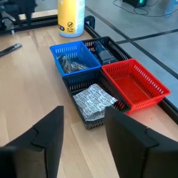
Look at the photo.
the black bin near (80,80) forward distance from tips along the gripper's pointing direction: 34cm.
